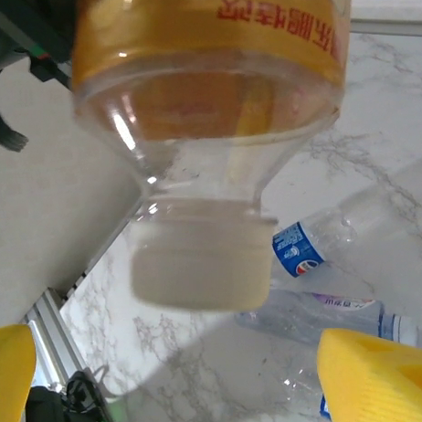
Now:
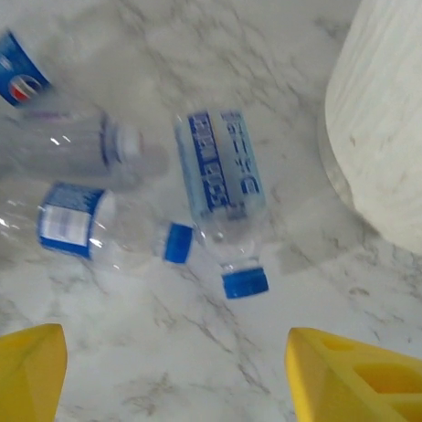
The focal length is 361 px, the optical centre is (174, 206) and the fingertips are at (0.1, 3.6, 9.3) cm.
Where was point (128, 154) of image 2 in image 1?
[404, 345]
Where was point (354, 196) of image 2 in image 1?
out of view
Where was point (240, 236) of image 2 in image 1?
out of view
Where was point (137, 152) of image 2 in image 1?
[413, 343]
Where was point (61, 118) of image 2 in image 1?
[342, 306]
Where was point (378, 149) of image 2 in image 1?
out of view
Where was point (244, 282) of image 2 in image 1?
out of view
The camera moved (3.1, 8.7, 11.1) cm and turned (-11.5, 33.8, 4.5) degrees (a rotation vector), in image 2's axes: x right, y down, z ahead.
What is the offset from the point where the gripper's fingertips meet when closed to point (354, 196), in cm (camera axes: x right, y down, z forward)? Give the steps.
Match in image 1: out of view, so can't triangulate
Estimated depth ≈ 28.0 cm
Right of the camera = (x - centre x) × depth / focal length = (354 - 174) × 28.0 / 361 = 14.0 cm
Down from the camera = (y - centre y) × depth / focal length = (196 - 206) × 28.0 / 361 = -0.8 cm
From the fingertips = (right, down, depth) - fingertips = (14.0, -0.8, 28.0) - (0.1, 3.6, 9.3) = (13.9, -4.4, 18.7) cm
If I closed now, would that point be between the fingertips? no
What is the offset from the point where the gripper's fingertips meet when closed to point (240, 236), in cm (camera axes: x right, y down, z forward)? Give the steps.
Match in image 1: out of view, so can't triangulate
Estimated depth ≈ 26.2 cm
Right of the camera = (x - centre x) × depth / focal length = (240 - 174) × 26.2 / 361 = 4.8 cm
Down from the camera = (y - centre y) × depth / focal length = (236 - 206) × 26.2 / 361 = 2.2 cm
From the fingertips = (right, down, depth) - fingertips = (4.8, 2.2, 26.2) - (0.1, 3.6, 9.3) = (4.7, -1.4, 16.9) cm
If I closed now, would that point be between the fingertips? no
